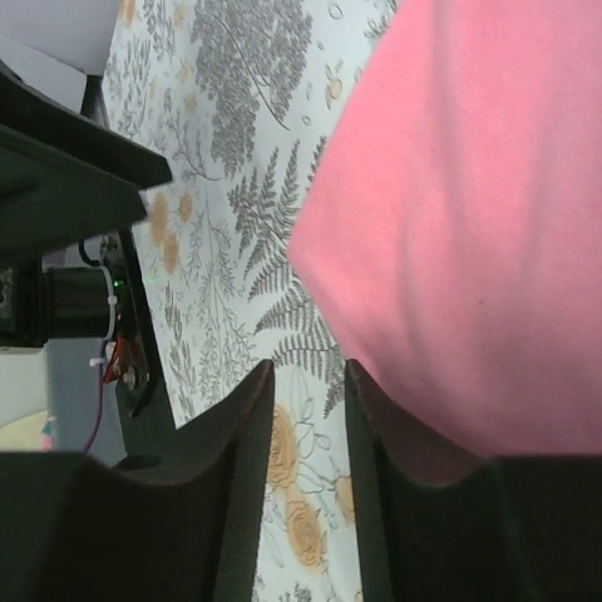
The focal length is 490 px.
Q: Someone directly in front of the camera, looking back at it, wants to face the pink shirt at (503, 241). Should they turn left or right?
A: Left.
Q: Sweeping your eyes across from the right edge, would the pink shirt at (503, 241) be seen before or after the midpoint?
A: Before.
